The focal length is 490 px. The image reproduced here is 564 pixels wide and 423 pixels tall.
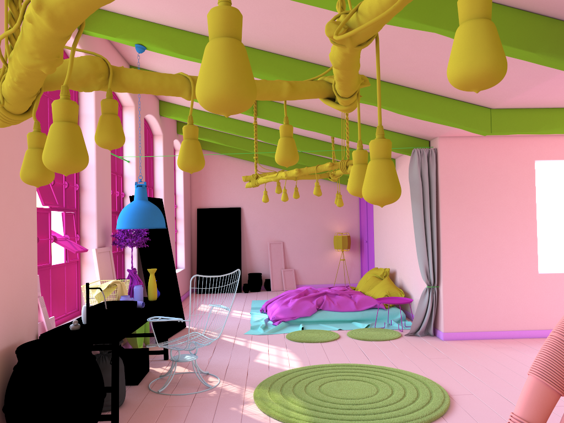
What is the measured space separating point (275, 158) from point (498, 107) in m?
4.14

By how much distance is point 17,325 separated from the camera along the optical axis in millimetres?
3846

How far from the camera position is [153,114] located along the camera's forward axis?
8791 mm

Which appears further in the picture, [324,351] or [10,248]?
[324,351]

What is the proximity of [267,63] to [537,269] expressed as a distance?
4882mm

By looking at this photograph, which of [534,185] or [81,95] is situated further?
[534,185]

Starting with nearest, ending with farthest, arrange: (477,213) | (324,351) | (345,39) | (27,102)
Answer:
1. (345,39)
2. (27,102)
3. (324,351)
4. (477,213)

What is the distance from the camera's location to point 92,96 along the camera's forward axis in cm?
575

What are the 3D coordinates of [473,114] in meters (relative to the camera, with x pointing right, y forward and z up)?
(2.10, 5.36, 1.12)

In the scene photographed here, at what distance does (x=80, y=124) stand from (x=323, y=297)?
4922mm

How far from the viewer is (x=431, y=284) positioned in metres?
7.17

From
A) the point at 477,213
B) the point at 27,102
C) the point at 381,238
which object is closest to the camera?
the point at 27,102

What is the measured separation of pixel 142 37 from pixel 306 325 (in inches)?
203

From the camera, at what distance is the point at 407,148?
7.37 m

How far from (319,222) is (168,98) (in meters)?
5.60

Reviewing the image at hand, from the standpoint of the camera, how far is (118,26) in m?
5.24

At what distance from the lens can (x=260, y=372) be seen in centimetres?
568

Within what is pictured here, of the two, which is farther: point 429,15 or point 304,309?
point 304,309

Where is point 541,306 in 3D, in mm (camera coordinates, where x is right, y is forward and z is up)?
(3745, 7058, -1291)

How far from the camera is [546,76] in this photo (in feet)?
13.9

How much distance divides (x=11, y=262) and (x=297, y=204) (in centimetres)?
960

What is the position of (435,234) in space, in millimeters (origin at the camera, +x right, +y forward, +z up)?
(2219, 7041, -248)

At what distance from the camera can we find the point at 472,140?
707 centimetres
